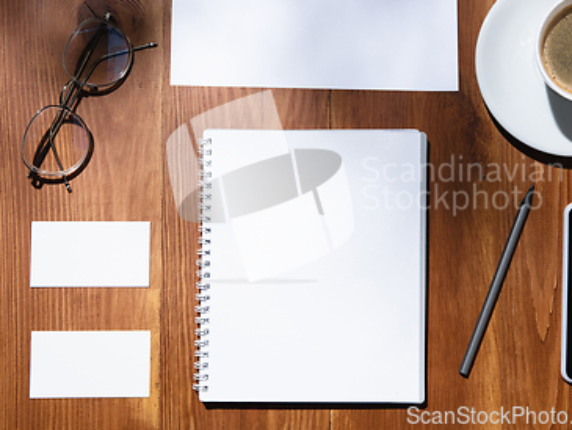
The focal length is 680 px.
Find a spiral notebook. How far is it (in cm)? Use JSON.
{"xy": [311, 266], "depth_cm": 52.4}
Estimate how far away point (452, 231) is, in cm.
53.3
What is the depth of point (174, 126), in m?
0.530
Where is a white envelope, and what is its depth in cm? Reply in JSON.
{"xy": [315, 18], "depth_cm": 52.8}
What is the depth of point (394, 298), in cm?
52.5
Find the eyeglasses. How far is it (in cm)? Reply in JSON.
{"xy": [61, 120], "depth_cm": 52.8}
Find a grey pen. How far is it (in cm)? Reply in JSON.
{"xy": [497, 283], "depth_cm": 52.5}
